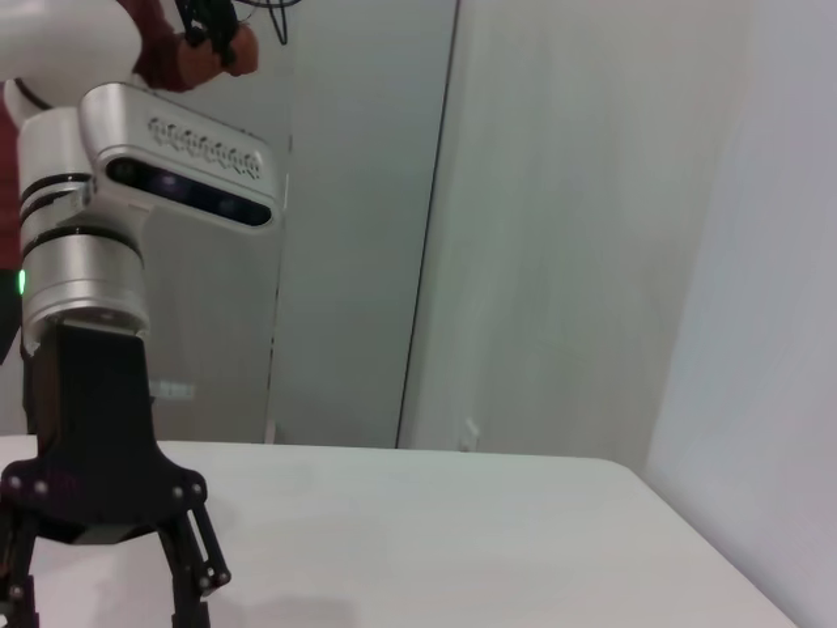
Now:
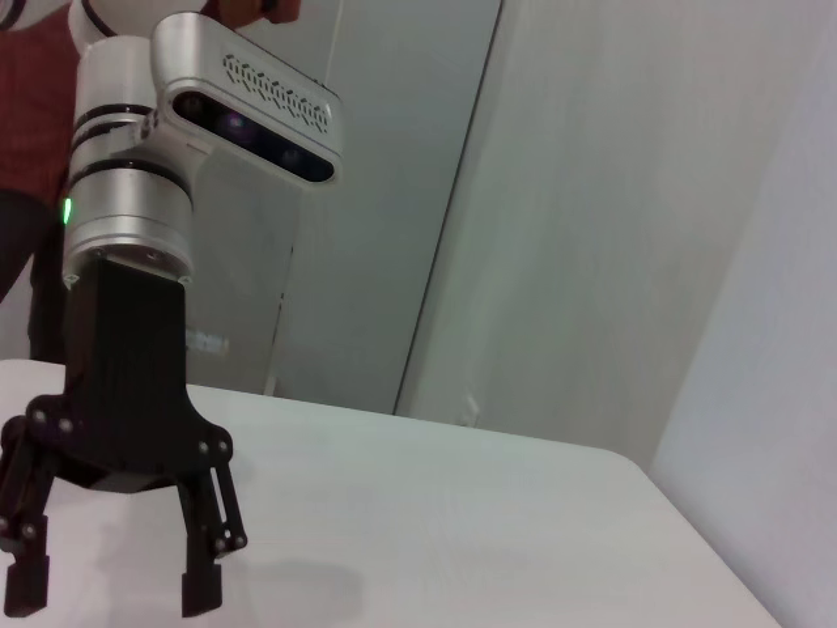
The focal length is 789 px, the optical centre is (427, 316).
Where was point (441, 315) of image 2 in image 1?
[431, 344]
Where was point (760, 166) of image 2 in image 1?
[713, 164]
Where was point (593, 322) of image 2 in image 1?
[575, 333]
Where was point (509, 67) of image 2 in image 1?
[470, 95]
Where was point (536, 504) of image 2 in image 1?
[530, 518]
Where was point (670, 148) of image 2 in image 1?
[628, 156]
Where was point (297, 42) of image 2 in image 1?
[261, 93]
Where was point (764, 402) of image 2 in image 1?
[742, 393]
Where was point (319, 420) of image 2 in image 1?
[308, 458]
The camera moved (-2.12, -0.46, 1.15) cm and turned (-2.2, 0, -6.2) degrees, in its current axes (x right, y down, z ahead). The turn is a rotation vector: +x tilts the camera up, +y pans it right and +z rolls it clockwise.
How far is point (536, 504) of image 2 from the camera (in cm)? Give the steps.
Match in image 1: (530, 518)
Lens distortion: small
Corrected for the turn = (530, 518) rotated by (2.2, 0, 6.2) degrees = (508, 496)
Parallax in x = 508 - 536 = -28 px
Pixels from centre = 508 - 427 = 81 px
Depth = (focal length * move right - pixels from centre * move ahead) / parallax = (789 * (-2.12) - 81 * 1.15) / (-28) = (-1672.68 - 93.15) / (-28) = -1765.83 / (-28) = 63.1 cm
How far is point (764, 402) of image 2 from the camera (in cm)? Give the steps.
Match in image 1: (742, 393)
Lens distortion: small
Corrected for the turn = (742, 393) rotated by (2.2, 0, 6.2) degrees = (732, 396)
Parallax in x = 732 - 764 = -32 px
Pixels from centre = 732 - 427 = 305 px
Depth = (focal length * move right - pixels from centre * move ahead) / parallax = (789 * (-2.12) - 305 * 1.15) / (-32) = (-1672.68 - 350.75) / (-32) = -2023.43 / (-32) = 63.2 cm
